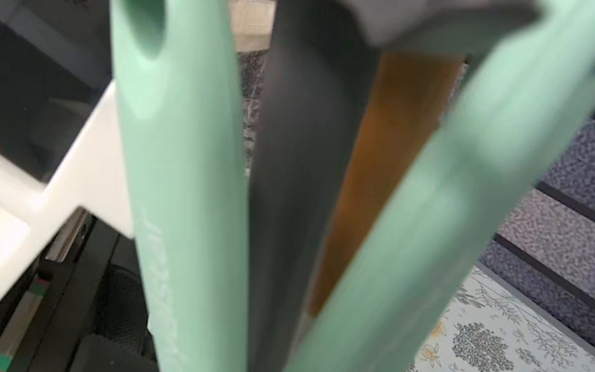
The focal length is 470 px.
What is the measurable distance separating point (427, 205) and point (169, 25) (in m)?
0.04

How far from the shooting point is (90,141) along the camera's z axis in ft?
0.27

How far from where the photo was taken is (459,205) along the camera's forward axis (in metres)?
0.07

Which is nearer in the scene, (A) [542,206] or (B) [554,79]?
(B) [554,79]

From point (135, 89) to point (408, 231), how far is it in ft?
0.15

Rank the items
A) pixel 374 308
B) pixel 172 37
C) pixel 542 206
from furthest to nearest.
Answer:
pixel 542 206 → pixel 374 308 → pixel 172 37

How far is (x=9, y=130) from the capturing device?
0.08m

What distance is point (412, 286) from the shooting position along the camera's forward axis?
8.1cm

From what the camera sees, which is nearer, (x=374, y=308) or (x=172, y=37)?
(x=172, y=37)

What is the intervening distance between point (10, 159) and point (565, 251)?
0.67 m

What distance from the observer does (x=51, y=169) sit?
0.280 feet

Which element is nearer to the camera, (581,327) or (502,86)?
(502,86)

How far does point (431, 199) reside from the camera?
75 millimetres

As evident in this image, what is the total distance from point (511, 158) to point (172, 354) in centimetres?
5.6

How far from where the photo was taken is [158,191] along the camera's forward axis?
65 millimetres

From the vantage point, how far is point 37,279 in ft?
0.42

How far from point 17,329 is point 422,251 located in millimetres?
104

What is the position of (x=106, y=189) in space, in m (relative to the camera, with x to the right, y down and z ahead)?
(-0.038, 0.001, 0.087)

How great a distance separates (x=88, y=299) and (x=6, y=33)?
0.264 ft

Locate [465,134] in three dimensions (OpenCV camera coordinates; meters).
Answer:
(0.020, -0.006, 0.070)

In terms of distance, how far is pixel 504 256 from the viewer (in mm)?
701

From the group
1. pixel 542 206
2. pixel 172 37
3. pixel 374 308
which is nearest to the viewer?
pixel 172 37

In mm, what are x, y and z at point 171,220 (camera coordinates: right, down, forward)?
(-18, 5, 67)
